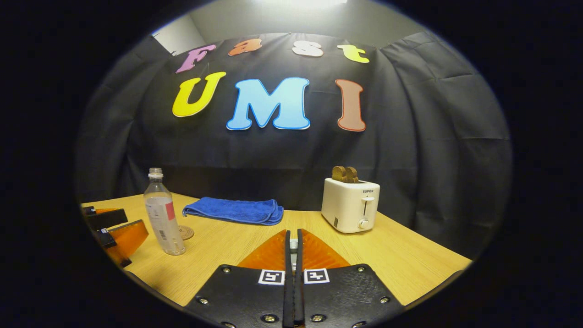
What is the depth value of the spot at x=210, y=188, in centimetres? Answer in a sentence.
The spot at x=210, y=188 appears at a camera distance of 58.3 centimetres.

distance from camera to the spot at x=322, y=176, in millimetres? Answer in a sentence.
The spot at x=322, y=176 lies at roughly 583 millimetres from the camera.

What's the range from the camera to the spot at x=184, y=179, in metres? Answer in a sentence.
The distance from the camera to the spot at x=184, y=179 is 0.581 metres.

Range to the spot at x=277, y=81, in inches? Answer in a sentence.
The range from the camera to the spot at x=277, y=81 is 23.2 inches.

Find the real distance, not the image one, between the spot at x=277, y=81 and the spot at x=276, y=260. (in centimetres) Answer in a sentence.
The spot at x=277, y=81 and the spot at x=276, y=260 sit about 72.9 centimetres from each other.

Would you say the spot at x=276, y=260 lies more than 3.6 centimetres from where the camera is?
Yep.

